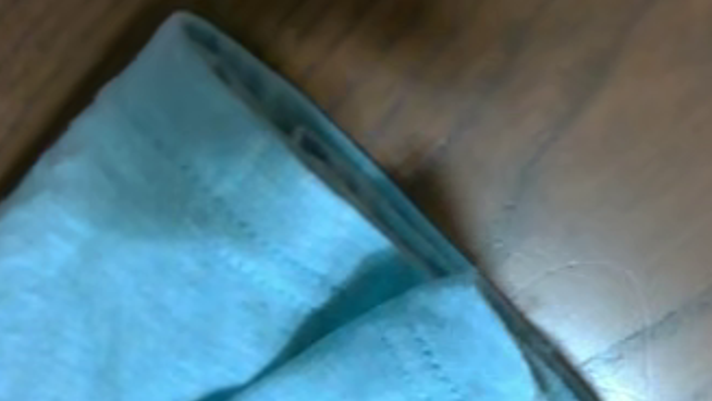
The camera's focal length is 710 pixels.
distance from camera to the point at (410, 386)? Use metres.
0.15 meters.
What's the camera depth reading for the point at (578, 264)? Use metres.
0.16 meters.
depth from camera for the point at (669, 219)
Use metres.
0.15 meters.
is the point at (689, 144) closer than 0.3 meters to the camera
Yes.
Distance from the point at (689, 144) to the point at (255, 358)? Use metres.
0.11 meters.
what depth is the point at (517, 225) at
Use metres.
0.15 meters.
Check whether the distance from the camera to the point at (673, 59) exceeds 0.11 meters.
Yes.
